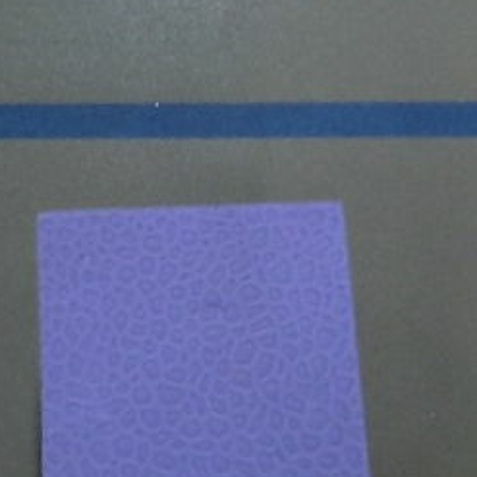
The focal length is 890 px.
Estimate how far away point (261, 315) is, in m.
0.171
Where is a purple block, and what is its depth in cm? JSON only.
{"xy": [201, 360], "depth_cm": 16.9}
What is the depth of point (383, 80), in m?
0.242
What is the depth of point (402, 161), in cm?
23.8
